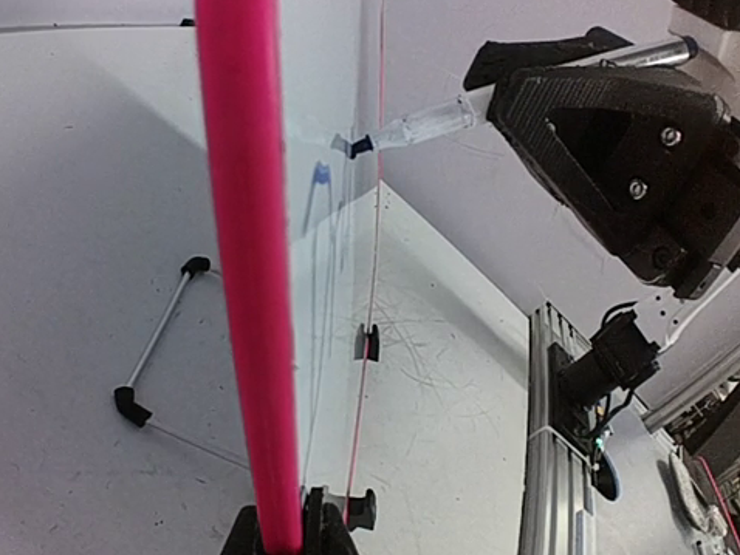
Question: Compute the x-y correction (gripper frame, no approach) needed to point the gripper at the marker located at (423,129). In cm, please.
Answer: Right: 3.4 centimeters, up: 5.9 centimeters

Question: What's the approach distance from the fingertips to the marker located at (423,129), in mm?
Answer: 74 millimeters

